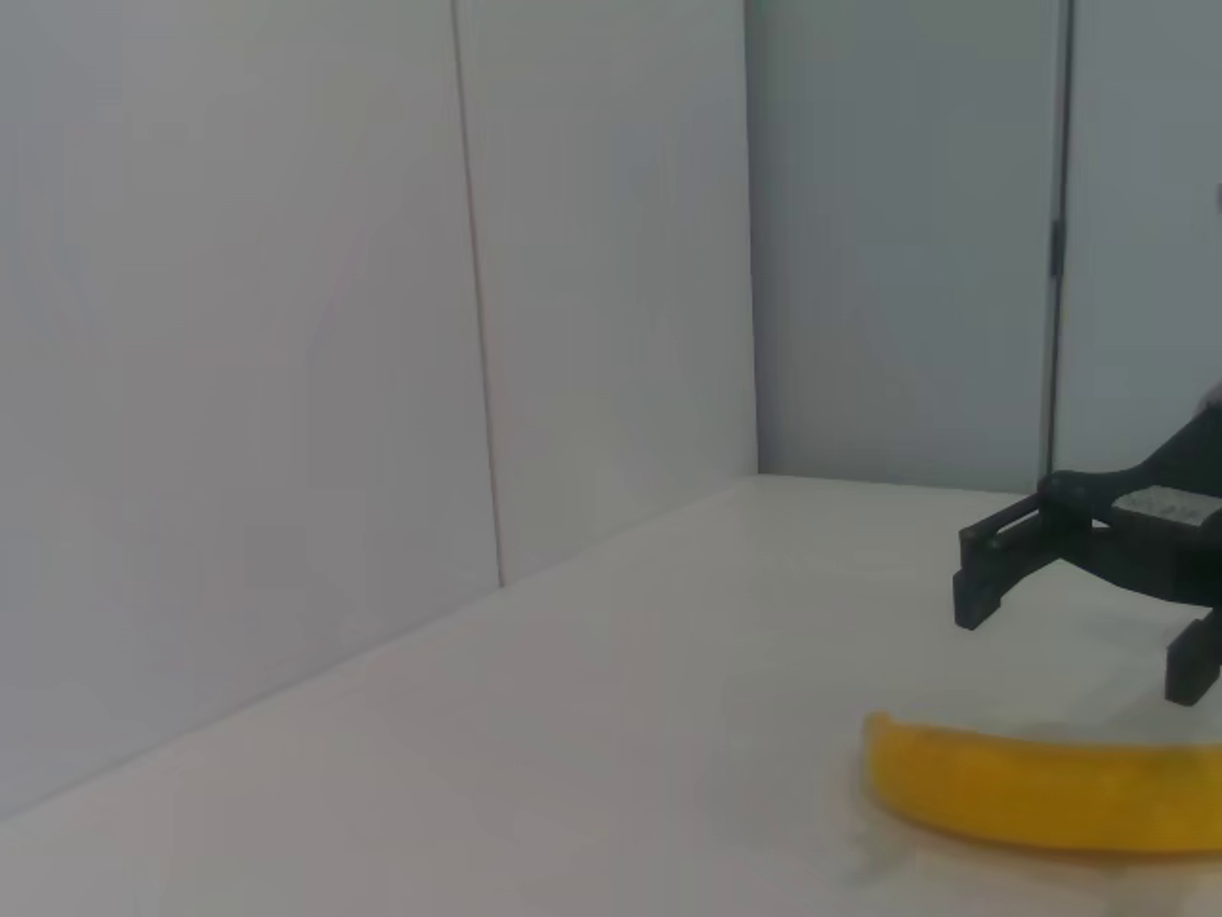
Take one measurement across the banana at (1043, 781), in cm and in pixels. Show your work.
Real span ≈ 3.8 cm
Edge pixels: (1038, 849), (1047, 742)
Span in pixels = sqrt((1047 - 1038)^2 + (849 - 742)^2) = 107 px
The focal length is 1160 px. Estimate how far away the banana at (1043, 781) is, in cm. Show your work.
Depth = focal length * real span / span in pixels = 1160 * 3.8 / 107 = 41.2 cm
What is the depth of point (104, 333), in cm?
49.8
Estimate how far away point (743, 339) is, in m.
1.022
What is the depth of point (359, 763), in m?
0.511
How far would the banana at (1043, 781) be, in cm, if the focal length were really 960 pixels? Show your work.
Depth = focal length * real span / span in pixels = 960 * 3.8 / 107 = 34.1 cm
